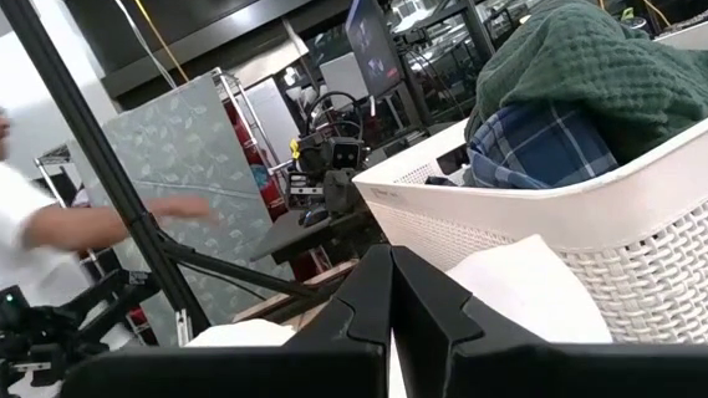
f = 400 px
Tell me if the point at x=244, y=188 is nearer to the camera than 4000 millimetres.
yes
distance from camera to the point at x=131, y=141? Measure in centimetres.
261.8 centimetres
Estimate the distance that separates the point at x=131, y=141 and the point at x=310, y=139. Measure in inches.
96.5 inches
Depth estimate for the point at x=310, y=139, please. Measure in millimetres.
628 millimetres
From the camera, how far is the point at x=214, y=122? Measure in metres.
2.653 metres
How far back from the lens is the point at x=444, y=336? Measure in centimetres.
6.2 centimetres
